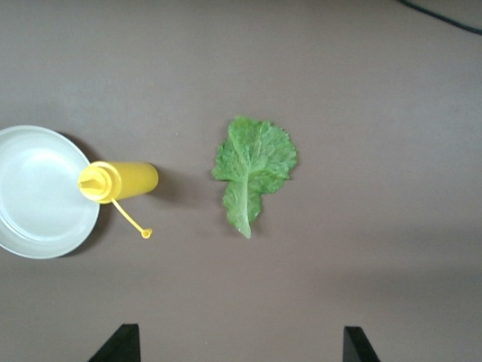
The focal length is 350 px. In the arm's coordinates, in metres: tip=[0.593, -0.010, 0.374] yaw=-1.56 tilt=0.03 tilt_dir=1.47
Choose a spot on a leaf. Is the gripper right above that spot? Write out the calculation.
Leaf: pixel (256, 158)
Going straight down, the gripper lands at: (265, 218)
Gap right in the picture: about -0.011 m
Gap up in the picture: about 0.091 m
Picture right, in the arm's axes = (cos(yaw), sin(yaw)) = (cos(-1.56), sin(-1.56)) = (0.011, -1.000)
Picture up, in the arm's axes = (-sin(yaw), cos(yaw)) = (1.000, 0.011)
Move = gap right * picture right + gap up * picture up = -0.011 * (0.011, -1.000) + 0.091 * (1.000, 0.011) = (0.091, 0.012) m
New position = tip + move = (0.593, -0.010) + (0.091, 0.012) = (0.684, 0.002) m
Length of the move = sqrt(0.091^2 + 0.012^2) = 0.092 m
Lined up (within 0.02 m)? 0.092 >= 0.02, so no
